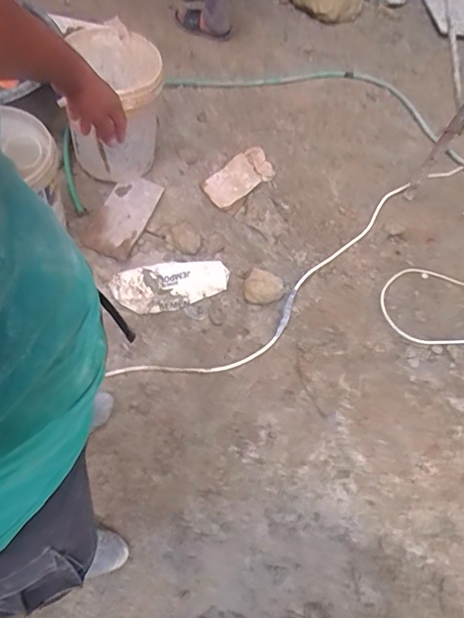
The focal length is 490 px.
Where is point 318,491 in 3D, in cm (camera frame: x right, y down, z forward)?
(23.3, 49.2, 133.2)

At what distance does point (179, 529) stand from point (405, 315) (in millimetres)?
965

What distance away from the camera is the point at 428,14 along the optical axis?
234.1 centimetres

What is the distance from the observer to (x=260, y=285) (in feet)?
5.055

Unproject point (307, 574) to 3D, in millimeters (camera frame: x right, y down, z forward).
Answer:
(187, 659, 1226)

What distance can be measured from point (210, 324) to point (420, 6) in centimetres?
195.6

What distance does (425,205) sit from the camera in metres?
1.783

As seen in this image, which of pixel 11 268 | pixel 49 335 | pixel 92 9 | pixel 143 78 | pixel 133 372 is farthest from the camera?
pixel 92 9

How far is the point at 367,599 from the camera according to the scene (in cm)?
121.2

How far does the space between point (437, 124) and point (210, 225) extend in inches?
42.14

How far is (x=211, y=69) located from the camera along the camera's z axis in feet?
6.753

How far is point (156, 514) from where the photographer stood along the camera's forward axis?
49.42 inches

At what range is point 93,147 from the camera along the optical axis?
161.0cm

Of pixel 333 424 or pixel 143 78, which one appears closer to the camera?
pixel 333 424

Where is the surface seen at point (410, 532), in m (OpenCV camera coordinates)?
(0.472, 0.591, 1.309)

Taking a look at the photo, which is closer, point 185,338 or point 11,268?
point 11,268

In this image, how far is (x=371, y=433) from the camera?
1449mm

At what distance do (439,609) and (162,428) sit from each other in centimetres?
82.2

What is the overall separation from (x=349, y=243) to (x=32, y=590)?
54.41 inches

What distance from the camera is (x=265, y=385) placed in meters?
1.479

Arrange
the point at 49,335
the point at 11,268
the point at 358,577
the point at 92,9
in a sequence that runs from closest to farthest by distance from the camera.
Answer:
the point at 11,268 → the point at 49,335 → the point at 358,577 → the point at 92,9

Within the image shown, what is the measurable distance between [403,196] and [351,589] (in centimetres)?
127.5
